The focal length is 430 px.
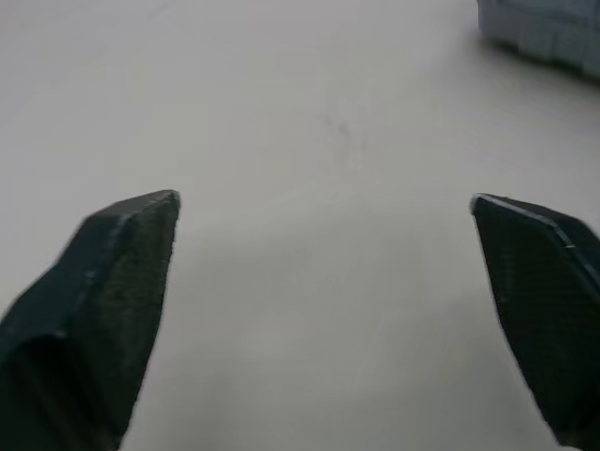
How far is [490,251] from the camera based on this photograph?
0.297 feet

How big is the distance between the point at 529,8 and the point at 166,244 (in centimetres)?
16.2

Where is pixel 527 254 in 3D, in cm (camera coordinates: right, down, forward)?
(4.1, 0.5, 7.5)

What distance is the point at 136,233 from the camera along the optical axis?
7.3 centimetres

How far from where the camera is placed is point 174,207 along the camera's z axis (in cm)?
10.0

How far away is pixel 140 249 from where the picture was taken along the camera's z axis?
0.07m

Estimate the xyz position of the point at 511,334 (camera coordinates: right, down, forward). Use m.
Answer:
(0.041, 0.021, 0.081)

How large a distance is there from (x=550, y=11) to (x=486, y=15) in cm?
2.8

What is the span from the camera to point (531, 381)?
7.4 centimetres

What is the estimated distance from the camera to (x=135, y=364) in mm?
72

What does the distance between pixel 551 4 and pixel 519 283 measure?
13.2 centimetres

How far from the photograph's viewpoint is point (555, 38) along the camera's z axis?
0.530ft

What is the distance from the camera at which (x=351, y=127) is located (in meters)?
0.18

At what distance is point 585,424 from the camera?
2.47 inches

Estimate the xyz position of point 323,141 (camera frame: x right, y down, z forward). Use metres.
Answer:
(0.010, -0.035, 0.179)
